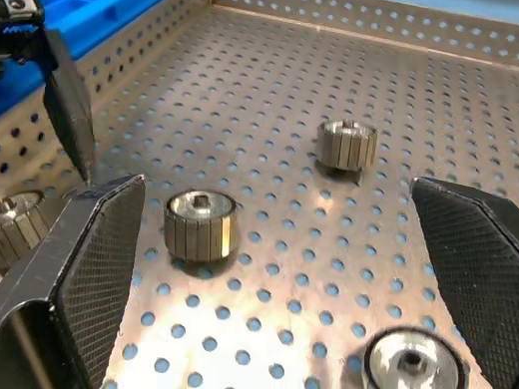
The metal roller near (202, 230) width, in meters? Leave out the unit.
0.036
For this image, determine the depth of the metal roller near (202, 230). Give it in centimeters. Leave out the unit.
19.2
